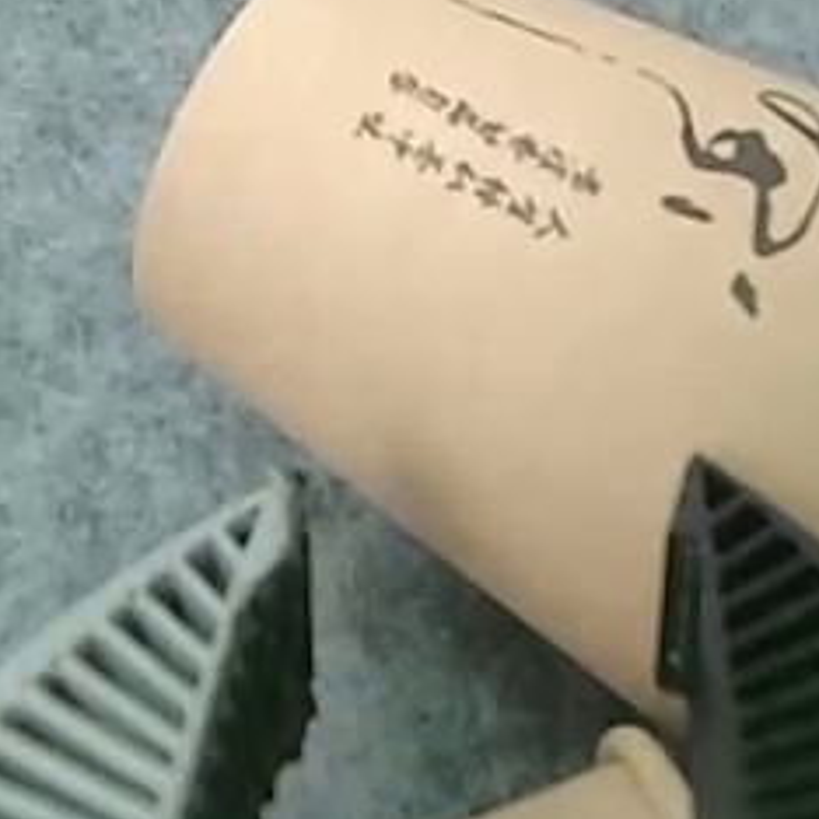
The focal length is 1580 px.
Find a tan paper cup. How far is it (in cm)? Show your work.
Pixel: (509, 243)
Endpoints: (523, 617), (717, 55)
Size in the image = √((717 - 523)² + (617 - 55)²) = 595 px
Actual size ≈ 5.7 cm
Depth = focal length × actual size / size in the image = 1580 × 5.7 / 595 = 15.1 cm
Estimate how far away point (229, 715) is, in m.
0.105
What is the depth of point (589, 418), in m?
0.140
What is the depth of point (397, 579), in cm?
19.2
